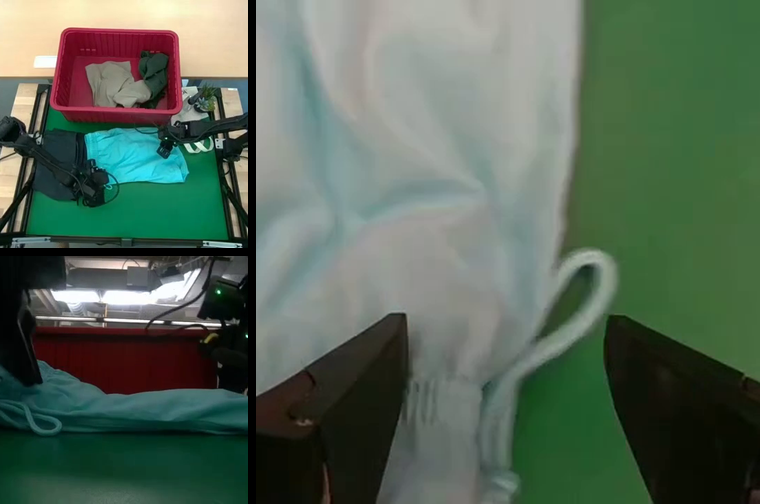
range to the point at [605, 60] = 171 millimeters
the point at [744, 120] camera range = 170 millimeters
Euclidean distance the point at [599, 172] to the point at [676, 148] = 28 millimeters
